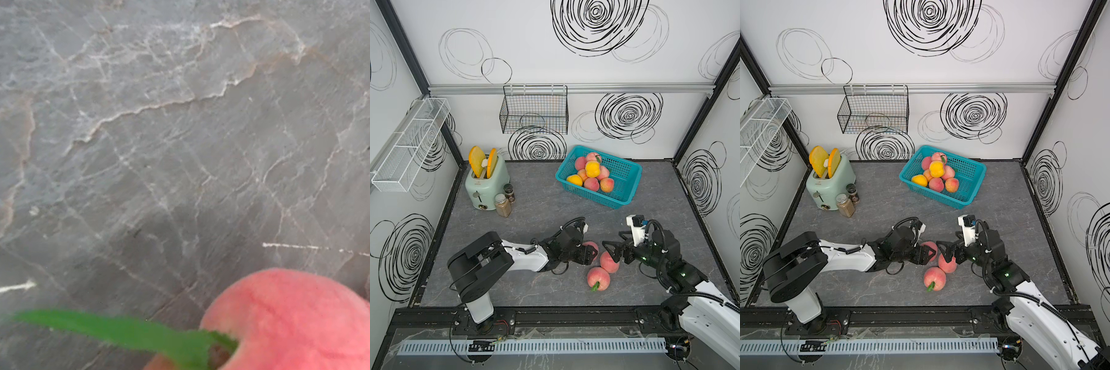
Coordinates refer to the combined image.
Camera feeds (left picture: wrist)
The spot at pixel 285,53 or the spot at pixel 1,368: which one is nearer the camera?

spot at pixel 1,368

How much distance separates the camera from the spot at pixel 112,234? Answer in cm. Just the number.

12.6

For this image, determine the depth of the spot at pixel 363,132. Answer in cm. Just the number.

16.8

